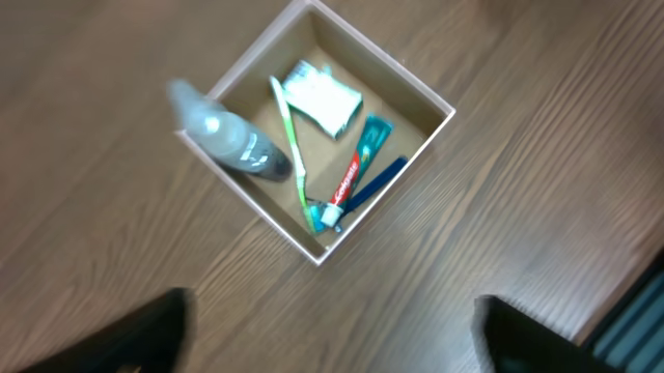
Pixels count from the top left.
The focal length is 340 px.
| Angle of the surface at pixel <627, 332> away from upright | 82 degrees |
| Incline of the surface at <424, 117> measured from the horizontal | 90 degrees |
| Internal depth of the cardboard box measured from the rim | 9.9 cm |
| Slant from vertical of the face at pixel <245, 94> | 2 degrees |
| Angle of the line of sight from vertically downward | 7 degrees |
